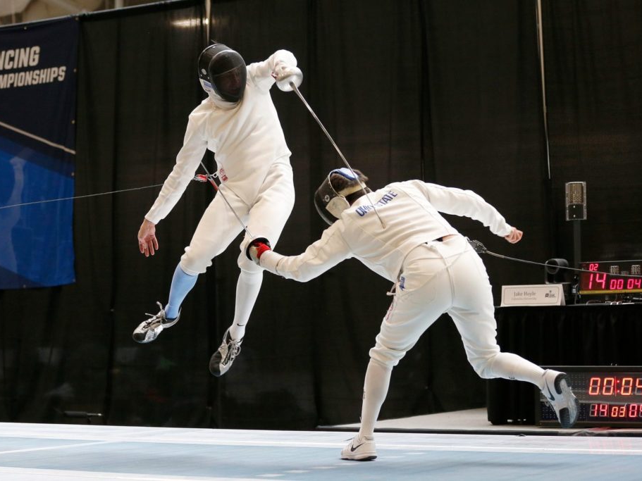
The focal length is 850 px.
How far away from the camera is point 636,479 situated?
2.58 metres

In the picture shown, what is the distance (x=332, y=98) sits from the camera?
6.79m

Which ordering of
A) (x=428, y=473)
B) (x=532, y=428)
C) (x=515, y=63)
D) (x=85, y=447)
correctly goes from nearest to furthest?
(x=428, y=473) < (x=85, y=447) < (x=532, y=428) < (x=515, y=63)

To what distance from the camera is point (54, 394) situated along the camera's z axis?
300 inches

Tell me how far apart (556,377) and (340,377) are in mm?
3720

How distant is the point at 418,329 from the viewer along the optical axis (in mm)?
3281

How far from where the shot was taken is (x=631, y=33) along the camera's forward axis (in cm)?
602

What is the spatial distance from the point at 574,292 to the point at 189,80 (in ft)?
12.5

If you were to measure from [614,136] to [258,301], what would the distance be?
299cm

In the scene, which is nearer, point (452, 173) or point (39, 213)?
point (452, 173)

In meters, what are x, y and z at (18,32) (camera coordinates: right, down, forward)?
(-2.82, -1.94, 7.97)

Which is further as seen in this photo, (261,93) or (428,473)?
(261,93)

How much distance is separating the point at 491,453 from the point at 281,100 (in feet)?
13.4

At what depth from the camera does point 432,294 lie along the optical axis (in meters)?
3.14

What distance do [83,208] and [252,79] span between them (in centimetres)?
412

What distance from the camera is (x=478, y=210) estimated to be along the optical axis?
340cm

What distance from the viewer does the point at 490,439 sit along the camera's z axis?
4.18 m

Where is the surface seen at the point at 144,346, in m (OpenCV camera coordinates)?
(-1.52, 0.92, 7.34)

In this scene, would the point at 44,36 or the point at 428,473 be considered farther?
the point at 44,36

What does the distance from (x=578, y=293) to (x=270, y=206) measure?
2.39 metres

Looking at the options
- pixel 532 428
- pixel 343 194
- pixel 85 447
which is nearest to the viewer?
pixel 343 194

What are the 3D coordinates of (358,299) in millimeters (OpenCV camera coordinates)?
(290, 459, 6599)

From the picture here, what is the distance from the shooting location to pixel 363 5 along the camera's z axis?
22.1 ft
